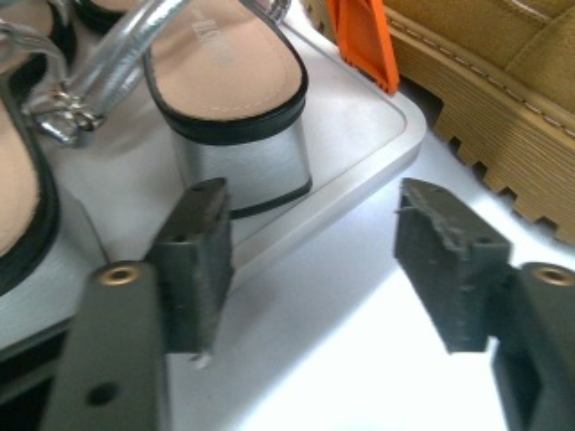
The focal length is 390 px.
Operator: the spot at pixel 392,334 further than 8 cm from cam
Robot: yes
Operator: Checking: how far is the spot at pixel 123,254 from my camera right now (cm)?
Robot: around 14.9 cm
Operator: Depth reading at the spot at pixel 33,372 (cm)?
Robot: around 6.4 cm
Operator: Camera distance of the spot at pixel 223,20 (cm)?
Robot: around 14.7 cm
Operator: If I'm looking through this camera, how far away is the spot at pixel 193,83 (cm)?
Robot: around 12.4 cm
